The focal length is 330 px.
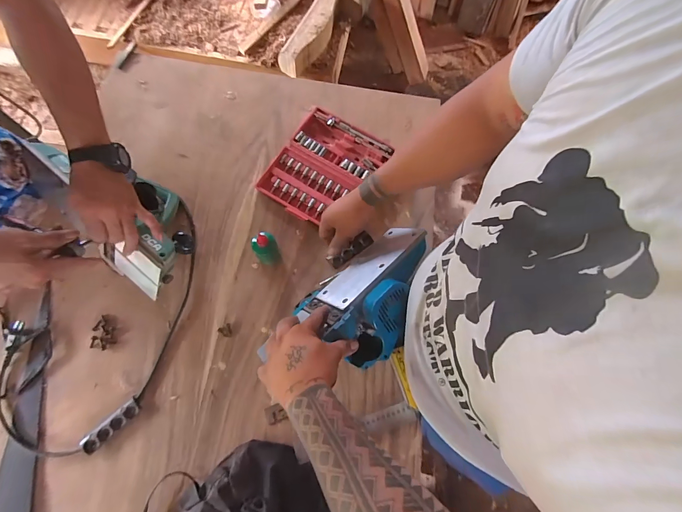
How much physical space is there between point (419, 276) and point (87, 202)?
51.4 cm

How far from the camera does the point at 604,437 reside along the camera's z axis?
0.163 meters

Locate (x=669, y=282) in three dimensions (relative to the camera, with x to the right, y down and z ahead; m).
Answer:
(0.155, 0.012, 0.158)

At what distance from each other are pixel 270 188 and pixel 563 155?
619mm

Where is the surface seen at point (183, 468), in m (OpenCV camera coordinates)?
(-0.275, 0.372, 0.585)

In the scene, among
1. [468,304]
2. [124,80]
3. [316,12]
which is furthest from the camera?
[316,12]

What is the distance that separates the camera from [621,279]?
0.178 m

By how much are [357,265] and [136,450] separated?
51.1 centimetres

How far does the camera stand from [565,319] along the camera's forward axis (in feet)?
0.656

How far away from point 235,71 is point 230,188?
33.5 centimetres

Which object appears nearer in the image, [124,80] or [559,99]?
[559,99]

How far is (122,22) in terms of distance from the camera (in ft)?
4.580

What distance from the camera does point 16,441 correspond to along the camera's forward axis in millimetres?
591

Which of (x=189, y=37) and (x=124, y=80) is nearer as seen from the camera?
(x=124, y=80)

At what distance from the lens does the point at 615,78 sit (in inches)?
7.61

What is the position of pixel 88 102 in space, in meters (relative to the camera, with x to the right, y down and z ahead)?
(-0.377, -0.230, 0.501)

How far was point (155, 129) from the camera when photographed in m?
0.793

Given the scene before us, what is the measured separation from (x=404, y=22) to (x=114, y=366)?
191.4cm

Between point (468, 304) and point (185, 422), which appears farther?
point (185, 422)

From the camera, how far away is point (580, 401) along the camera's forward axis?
0.587 feet

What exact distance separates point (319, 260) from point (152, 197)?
338mm

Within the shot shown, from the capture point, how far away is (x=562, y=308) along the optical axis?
204 mm

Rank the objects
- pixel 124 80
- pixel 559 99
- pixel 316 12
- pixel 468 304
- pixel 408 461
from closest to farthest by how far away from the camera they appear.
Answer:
1. pixel 559 99
2. pixel 468 304
3. pixel 408 461
4. pixel 124 80
5. pixel 316 12
